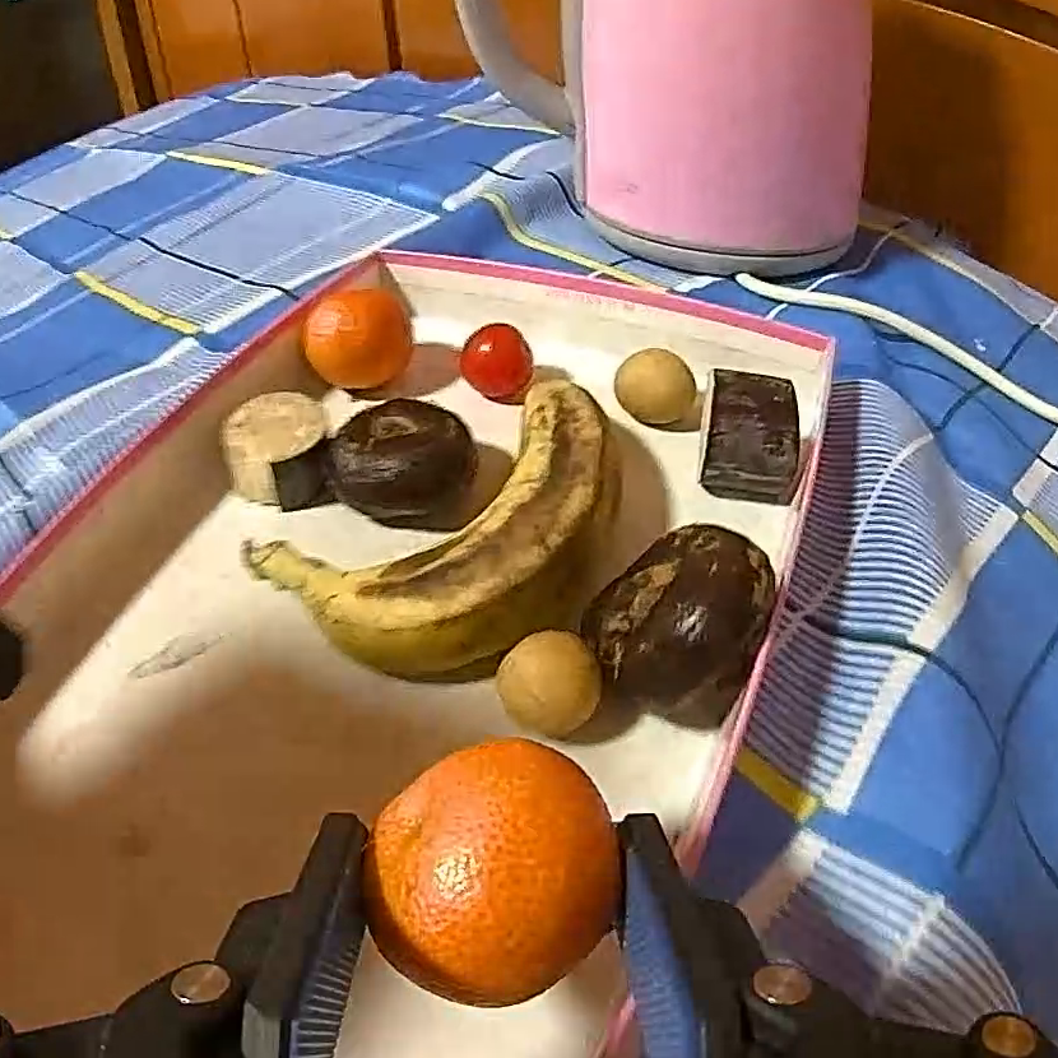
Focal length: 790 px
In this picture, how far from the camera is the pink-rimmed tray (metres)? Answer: 0.169
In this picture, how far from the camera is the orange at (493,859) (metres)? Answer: 0.099
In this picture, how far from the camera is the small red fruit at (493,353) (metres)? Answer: 0.254
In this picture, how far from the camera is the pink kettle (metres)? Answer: 0.259
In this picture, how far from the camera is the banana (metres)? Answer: 0.180
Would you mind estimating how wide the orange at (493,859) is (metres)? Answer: 0.038
